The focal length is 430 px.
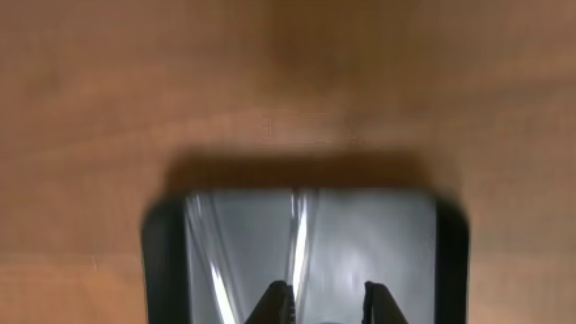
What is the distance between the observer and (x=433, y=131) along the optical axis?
0.858 ft

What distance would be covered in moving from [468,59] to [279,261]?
17.4 centimetres

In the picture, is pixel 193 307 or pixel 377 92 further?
pixel 193 307

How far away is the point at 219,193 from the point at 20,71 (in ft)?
0.502

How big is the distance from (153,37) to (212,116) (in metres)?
0.062

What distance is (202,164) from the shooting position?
28.4 cm

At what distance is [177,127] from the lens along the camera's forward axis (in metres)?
0.286

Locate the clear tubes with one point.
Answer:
(216, 263)

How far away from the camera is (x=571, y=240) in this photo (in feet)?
0.832

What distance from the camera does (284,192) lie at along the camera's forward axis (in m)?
0.277

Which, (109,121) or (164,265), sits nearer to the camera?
(164,265)

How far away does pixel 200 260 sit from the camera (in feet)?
0.939

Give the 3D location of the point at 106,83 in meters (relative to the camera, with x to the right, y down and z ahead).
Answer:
(-0.116, -0.051, 0.291)

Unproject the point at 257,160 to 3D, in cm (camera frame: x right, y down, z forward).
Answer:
(-1.9, -0.1, 27.8)

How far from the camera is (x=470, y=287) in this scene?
26.5 centimetres

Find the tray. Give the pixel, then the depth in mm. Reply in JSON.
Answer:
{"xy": [164, 316], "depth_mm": 265}

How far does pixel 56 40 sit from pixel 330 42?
6.96 inches

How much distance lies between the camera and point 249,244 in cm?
28.2
